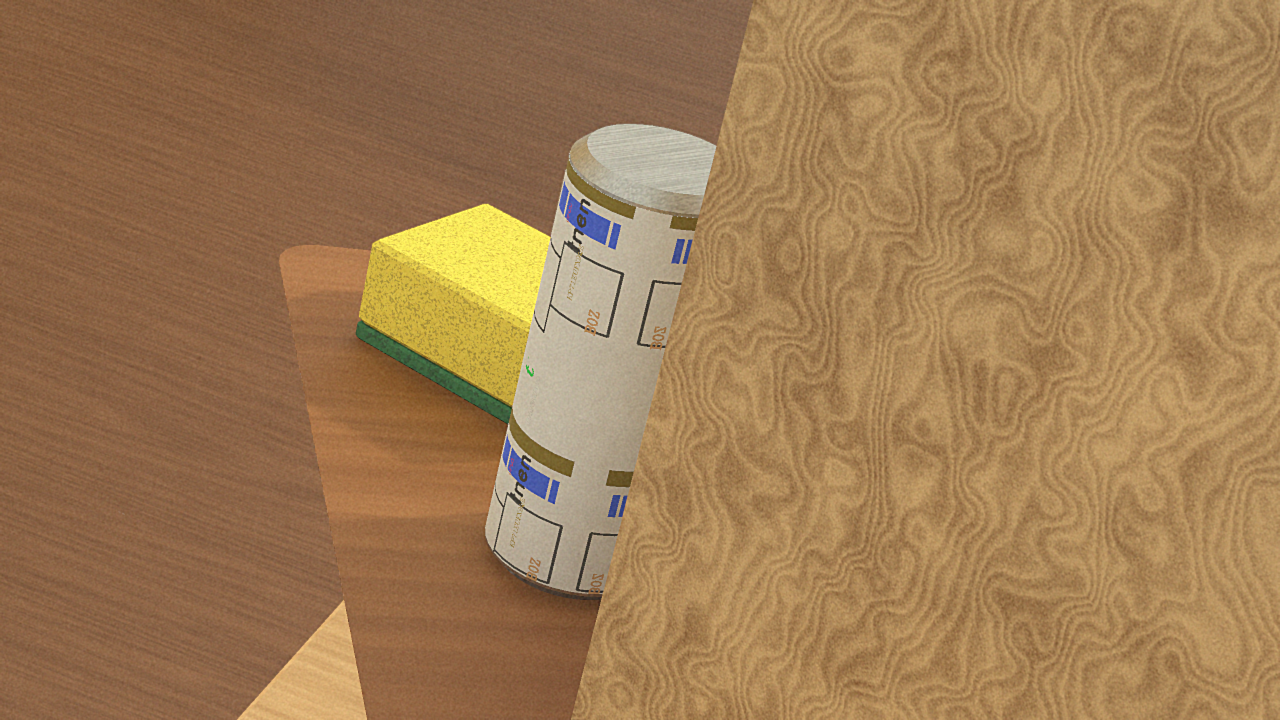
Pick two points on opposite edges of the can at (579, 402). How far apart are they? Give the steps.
Real size ~ 13.9 cm
Endpoints: (533, 586), (649, 125)
Size in pixels = sqrt((649 - 533)**2 + (586 - 125)**2) = 475 px
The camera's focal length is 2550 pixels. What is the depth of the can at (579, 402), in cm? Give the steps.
Distance from the camera = focal length * real size / size in pixels = 2550 * 13.9 / 475 = 74.6 cm
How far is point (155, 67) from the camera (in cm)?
290.1
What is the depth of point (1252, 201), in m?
0.47
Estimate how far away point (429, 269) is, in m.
0.84
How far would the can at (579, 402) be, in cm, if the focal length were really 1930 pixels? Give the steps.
Distance from the camera = focal length * real size / size in pixels = 1930 * 13.9 / 475 = 56.5 cm
